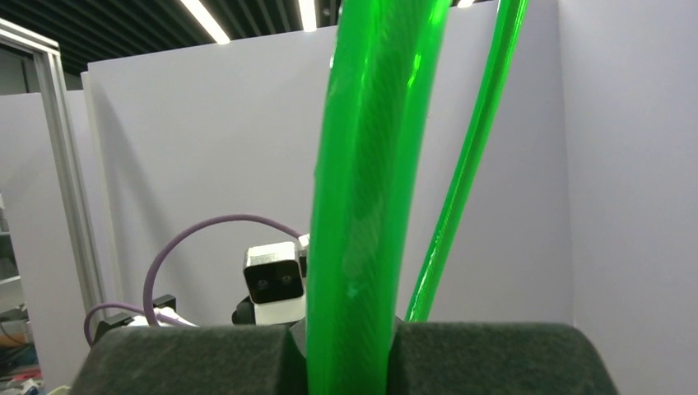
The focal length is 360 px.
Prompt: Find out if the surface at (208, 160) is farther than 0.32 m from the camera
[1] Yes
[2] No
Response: 1

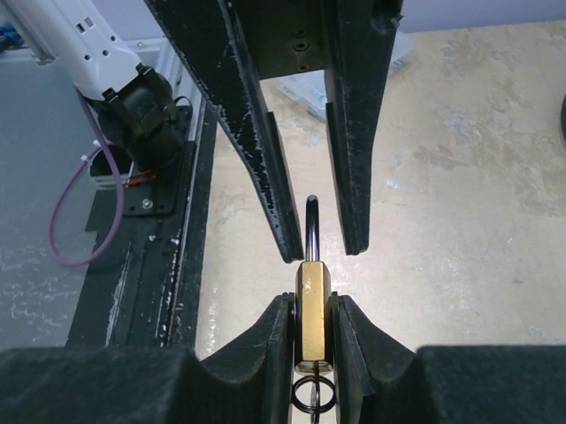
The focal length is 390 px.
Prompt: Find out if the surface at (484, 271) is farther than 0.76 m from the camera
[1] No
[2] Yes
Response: 1

